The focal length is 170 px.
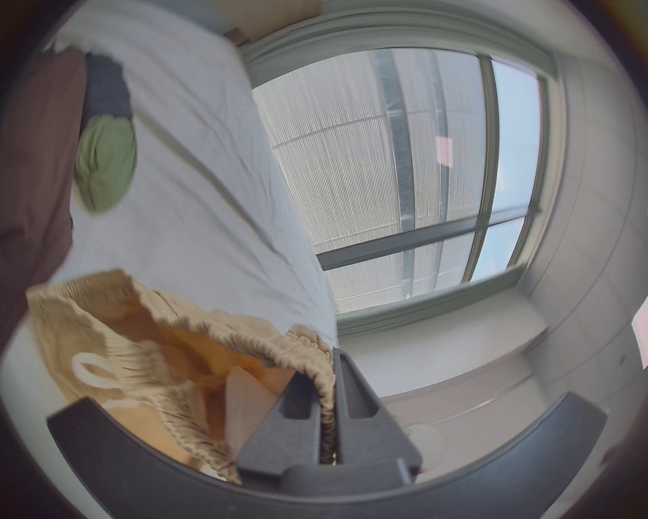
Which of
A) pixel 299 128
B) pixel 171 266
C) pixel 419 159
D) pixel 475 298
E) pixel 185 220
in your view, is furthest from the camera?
pixel 475 298

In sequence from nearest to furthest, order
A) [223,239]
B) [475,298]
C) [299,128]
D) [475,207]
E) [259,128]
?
[223,239], [259,128], [299,128], [475,207], [475,298]

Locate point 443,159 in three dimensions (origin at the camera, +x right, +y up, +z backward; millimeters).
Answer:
(899, 757, -1047)

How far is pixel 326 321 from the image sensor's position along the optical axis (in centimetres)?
112.3

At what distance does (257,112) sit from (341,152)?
573mm

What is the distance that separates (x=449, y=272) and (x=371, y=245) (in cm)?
102.8

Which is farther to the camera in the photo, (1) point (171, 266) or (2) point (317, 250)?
(2) point (317, 250)

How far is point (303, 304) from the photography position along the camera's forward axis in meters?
0.79

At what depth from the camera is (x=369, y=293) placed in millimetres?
1785

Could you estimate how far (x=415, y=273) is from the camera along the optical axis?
164.1 cm

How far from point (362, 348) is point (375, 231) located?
1.36m

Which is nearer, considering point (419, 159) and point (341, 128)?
point (341, 128)

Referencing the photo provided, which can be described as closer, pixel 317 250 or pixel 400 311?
pixel 317 250

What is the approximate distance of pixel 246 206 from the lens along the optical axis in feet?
1.63

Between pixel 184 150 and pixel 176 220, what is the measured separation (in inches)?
6.44

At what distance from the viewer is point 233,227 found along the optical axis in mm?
419

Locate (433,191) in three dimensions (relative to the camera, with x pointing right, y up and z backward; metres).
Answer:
(0.882, 0.554, -1.212)

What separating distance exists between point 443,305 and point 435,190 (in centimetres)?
132.6

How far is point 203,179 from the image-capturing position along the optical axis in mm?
328

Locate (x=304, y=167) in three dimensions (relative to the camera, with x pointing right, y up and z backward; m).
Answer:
(-0.126, 0.620, -1.094)

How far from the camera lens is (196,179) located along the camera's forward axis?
0.31 m

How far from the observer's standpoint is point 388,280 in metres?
1.69

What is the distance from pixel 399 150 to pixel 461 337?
2066 mm
